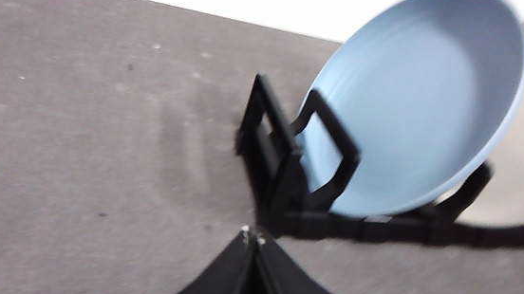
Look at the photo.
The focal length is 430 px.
What's the approach-axis offset to the blue plate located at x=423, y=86 from the fingertips? (Unit: mm) No need to be exact. Number only. -> 238
Is the gripper more to the left than the blue plate is? -> yep
